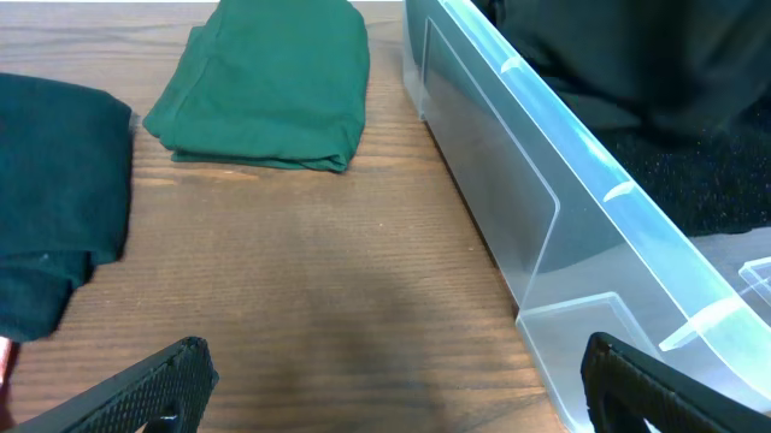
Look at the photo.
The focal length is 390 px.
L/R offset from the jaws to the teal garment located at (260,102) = Left: 103 millimetres
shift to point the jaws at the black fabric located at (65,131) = Left: 225 millimetres; up: 7 millimetres
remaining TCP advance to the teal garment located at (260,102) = 254 millimetres
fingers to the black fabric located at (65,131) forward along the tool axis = 197 millimetres
